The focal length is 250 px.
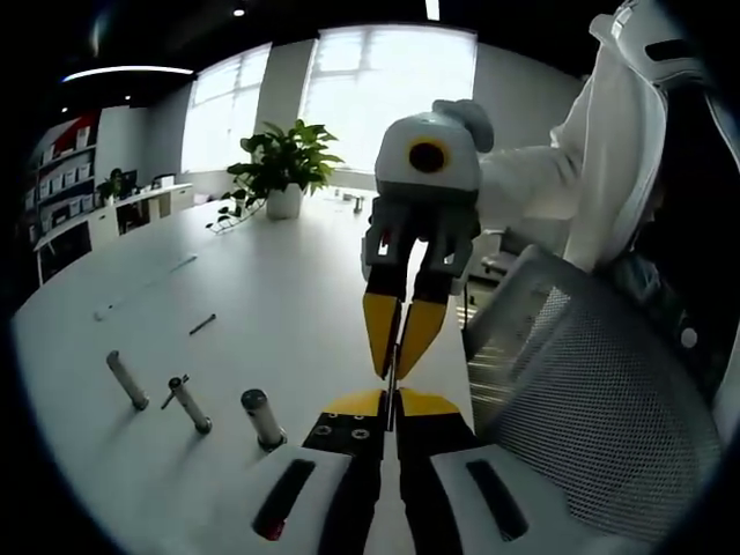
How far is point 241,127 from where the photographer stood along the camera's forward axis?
7.548ft

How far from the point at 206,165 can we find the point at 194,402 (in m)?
3.92

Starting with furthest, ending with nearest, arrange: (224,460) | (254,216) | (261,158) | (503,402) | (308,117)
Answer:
(308,117)
(254,216)
(261,158)
(503,402)
(224,460)

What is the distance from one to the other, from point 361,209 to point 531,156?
0.89 m

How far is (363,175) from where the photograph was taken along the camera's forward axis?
2.29 m

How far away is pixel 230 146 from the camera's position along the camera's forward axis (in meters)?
2.43

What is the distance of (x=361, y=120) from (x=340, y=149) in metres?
0.38

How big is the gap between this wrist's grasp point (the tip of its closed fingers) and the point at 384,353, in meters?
0.03

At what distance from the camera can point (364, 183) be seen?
7.623 ft

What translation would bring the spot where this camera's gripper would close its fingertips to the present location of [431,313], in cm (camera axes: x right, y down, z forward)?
(2.3, -4.0, 2.4)

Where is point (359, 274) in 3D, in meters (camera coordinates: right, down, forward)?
(-0.051, -0.015, 0.477)

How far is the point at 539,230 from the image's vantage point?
1841 mm

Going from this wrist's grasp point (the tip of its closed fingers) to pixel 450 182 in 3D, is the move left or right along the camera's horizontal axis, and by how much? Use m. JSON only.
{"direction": "right", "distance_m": 0.040}

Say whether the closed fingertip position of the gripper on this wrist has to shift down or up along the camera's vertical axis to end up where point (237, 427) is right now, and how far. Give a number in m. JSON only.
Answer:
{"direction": "down", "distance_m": 0.072}

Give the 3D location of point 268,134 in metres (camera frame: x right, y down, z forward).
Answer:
(-0.391, -0.495, 0.645)

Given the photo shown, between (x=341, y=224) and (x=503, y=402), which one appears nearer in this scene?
(x=503, y=402)

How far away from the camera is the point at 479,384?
0.918ft

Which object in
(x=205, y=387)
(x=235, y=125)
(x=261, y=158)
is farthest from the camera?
(x=235, y=125)

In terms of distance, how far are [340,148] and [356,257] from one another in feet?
7.17

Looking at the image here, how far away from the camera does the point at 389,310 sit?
0.466 ft

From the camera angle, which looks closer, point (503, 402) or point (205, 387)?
point (205, 387)

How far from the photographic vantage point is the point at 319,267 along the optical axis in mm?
480

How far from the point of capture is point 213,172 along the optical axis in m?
2.56

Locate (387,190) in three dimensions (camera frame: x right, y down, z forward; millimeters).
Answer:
(2, -68, 172)

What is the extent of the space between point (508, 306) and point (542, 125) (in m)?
2.46

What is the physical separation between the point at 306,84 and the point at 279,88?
1.157 ft

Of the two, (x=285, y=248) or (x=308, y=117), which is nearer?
(x=285, y=248)
